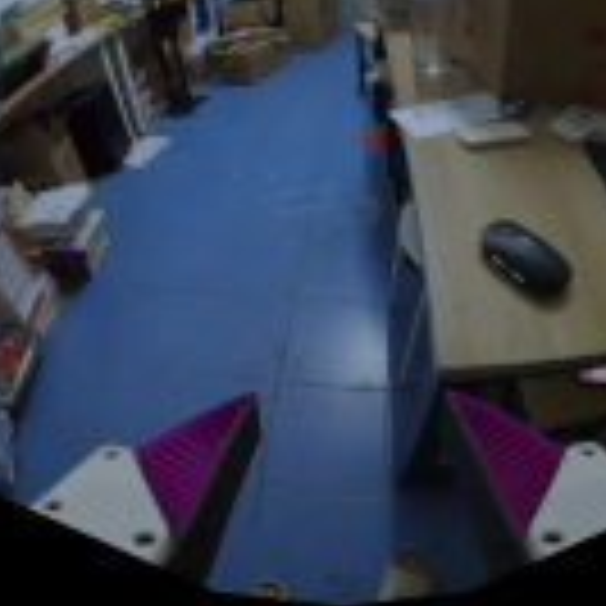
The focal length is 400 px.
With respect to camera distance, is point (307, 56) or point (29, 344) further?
point (307, 56)

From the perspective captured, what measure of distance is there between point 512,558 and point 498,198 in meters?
0.429

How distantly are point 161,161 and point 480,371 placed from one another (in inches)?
79.41

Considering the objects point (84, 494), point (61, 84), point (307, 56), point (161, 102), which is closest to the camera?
point (84, 494)

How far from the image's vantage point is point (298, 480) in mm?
924

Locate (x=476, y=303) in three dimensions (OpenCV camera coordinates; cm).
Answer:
(15.3, 0.3, 33.2)

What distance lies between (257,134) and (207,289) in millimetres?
1039

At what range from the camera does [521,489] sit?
0.277 ft

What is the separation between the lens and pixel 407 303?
3.789ft

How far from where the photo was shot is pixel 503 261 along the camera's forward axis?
33.6cm

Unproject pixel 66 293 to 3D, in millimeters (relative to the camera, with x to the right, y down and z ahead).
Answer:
(-968, -2, 1416)

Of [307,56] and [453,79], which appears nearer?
[453,79]

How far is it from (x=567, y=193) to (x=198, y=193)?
1.563 metres

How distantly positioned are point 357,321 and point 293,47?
2673 mm

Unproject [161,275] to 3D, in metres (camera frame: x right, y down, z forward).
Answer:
(-0.525, -0.088, 1.414)

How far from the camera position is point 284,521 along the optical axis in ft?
2.821

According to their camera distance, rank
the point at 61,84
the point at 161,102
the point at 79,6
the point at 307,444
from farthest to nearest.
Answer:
1. the point at 161,102
2. the point at 61,84
3. the point at 79,6
4. the point at 307,444

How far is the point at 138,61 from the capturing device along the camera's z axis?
233.0 cm

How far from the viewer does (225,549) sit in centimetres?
82.3

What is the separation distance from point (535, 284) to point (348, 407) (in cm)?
77.8

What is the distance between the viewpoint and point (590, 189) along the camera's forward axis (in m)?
0.403

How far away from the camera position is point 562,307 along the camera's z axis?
0.312m

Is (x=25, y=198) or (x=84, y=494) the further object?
(x=25, y=198)
